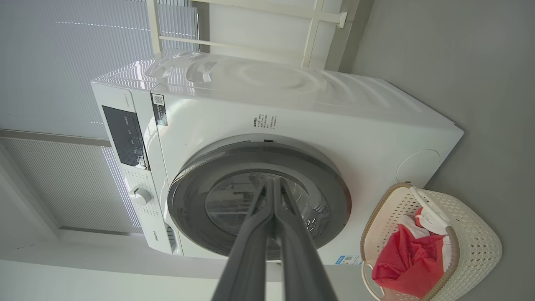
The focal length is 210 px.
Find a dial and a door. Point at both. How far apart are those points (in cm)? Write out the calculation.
Dial: pixel (140, 195), depth ≈ 54.6 cm
Door: pixel (196, 188), depth ≈ 47.9 cm
Offset across the image ≈ 17.5 cm
Depth offset = 54.6 - 47.9 = 6.7 cm
Total distance = √(offset across the image² + depth offset²) = √(17.5² + 6.7²) = 18.7 cm
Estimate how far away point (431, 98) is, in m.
0.553
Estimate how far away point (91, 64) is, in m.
1.291
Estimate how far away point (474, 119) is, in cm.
43.0
